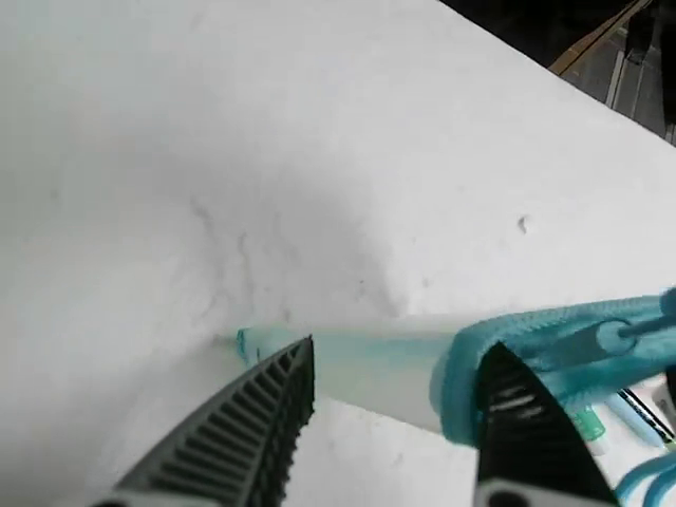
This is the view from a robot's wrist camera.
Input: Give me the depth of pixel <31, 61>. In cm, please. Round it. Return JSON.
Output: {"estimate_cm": 33}
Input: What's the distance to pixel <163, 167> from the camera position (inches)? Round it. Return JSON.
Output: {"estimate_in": 13}
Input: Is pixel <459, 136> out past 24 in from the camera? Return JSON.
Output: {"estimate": false}
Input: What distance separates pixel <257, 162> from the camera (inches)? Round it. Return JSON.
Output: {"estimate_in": 13}
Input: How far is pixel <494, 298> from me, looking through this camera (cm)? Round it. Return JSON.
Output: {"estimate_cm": 35}
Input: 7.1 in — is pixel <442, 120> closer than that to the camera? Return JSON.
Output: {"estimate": false}
